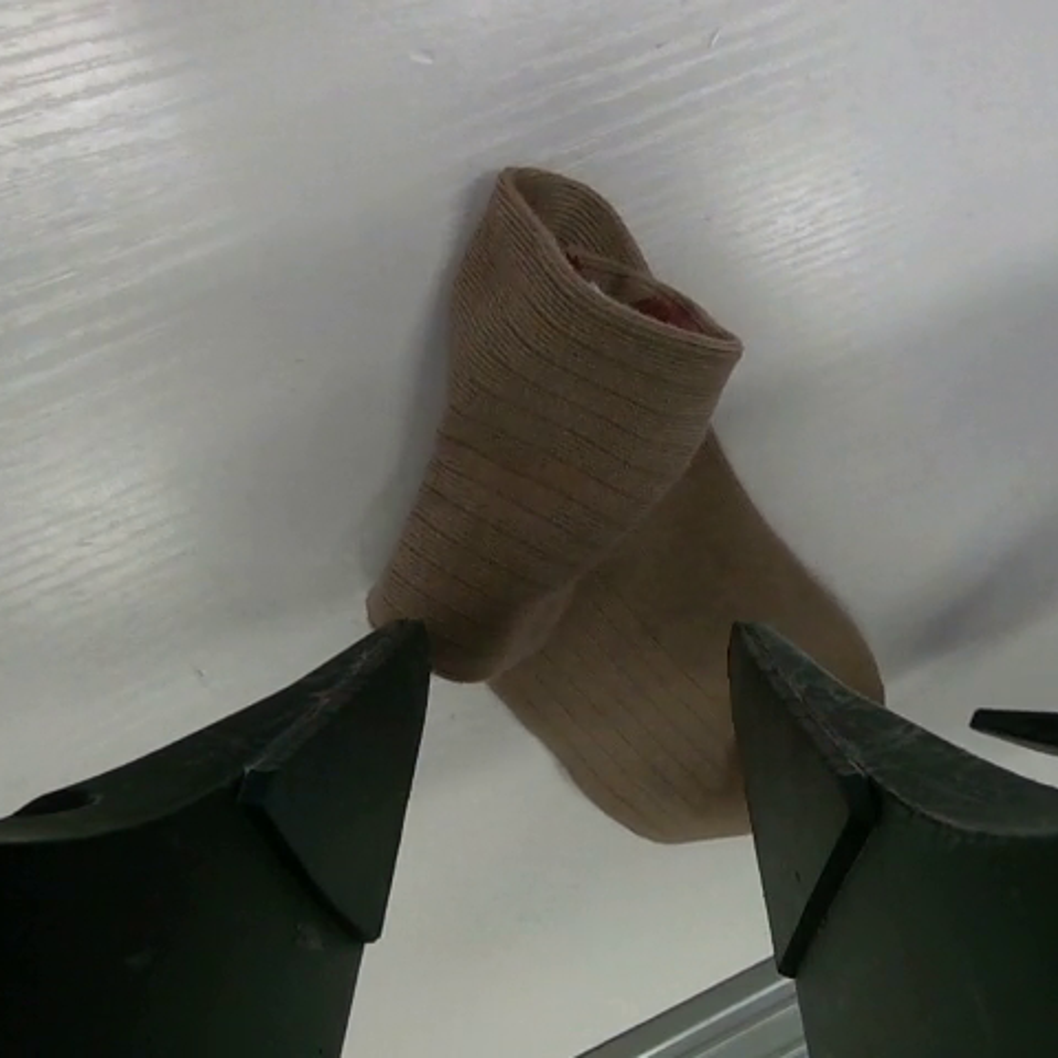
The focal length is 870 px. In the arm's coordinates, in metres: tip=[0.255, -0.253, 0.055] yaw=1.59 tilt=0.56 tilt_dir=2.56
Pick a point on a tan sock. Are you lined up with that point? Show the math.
Tan sock: at (583, 556)
Spot straight below the gripper: (552, 595)
Error right in the picture ≈ 0.005 m
Error up in the picture ≈ 0.009 m
Picture right, in the arm's axes = (cos(yaw), sin(yaw)) = (cos(1.59), sin(1.59)) = (-0.019, 1.000)
Picture up, in the arm's axes = (-sin(yaw), cos(yaw)) = (-1.000, -0.019)
Move = error right × picture right + error up × picture up = 0.005 × (-0.019, 1.000) + 0.009 × (-1.000, -0.019) = (-0.009, 0.005) m
Goal = tip + move = (0.255, -0.253) + (-0.009, 0.005) = (0.246, -0.248) m
Length of the move = √((-0.009)² + 0.005²) = 0.010 m
Lined up (within 0.02 m)? 0.010 < 0.02, so yes
